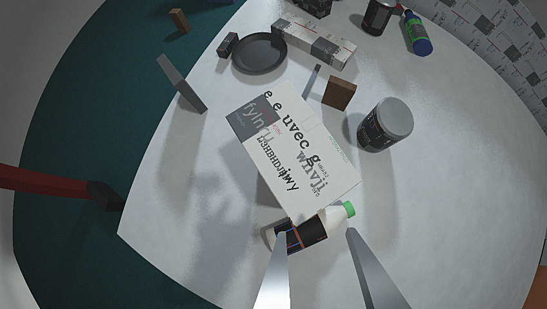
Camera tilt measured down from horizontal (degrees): 77
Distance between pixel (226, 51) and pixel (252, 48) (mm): 66
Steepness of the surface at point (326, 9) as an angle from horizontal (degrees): 90
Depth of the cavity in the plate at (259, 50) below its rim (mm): 12
